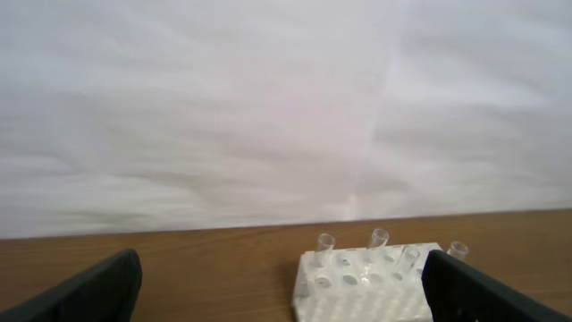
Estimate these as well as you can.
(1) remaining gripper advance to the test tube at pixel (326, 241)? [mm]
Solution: 295mm
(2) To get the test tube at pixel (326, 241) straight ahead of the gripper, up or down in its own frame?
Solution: Down
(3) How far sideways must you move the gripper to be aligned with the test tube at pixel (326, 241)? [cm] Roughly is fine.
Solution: Right: 7cm
